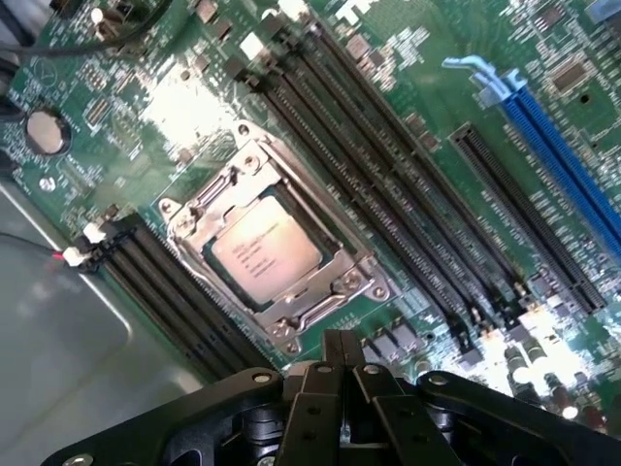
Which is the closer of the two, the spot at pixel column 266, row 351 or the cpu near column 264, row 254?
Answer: The cpu near column 264, row 254.
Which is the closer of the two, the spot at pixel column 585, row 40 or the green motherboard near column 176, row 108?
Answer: The spot at pixel column 585, row 40.
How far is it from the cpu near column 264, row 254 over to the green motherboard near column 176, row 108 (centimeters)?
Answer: 7.8 centimeters.
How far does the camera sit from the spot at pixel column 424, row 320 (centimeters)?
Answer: 17.9 centimeters.
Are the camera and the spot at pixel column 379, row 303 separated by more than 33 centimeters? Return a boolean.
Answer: False
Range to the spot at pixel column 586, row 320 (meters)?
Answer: 0.163 meters.
